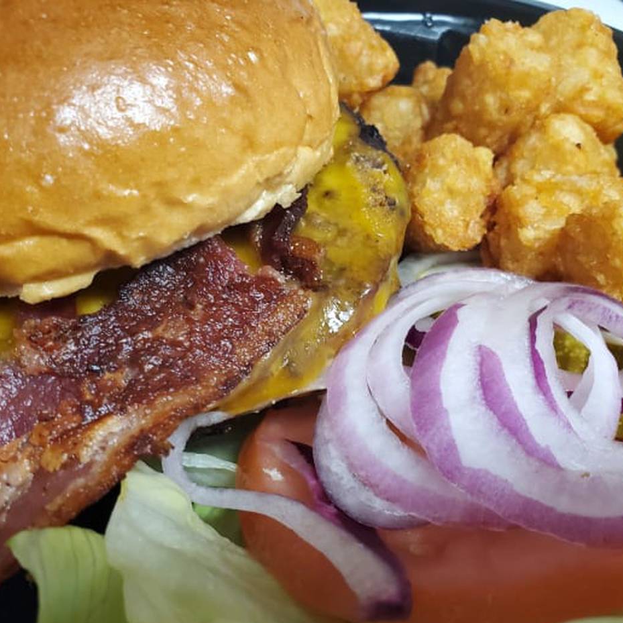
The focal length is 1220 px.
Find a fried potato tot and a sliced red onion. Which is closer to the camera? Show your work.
Fried potato tot: pixel (535, 79), depth: about 23.8 cm
Sliced red onion: pixel (573, 438), depth: about 17.4 cm
Comparison: 17.4 < 23.8
Answer: sliced red onion
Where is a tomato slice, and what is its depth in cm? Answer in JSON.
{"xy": [455, 560], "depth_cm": 17.4}
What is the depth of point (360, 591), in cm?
17.0
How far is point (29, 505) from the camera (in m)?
0.175
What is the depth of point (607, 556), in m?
0.170
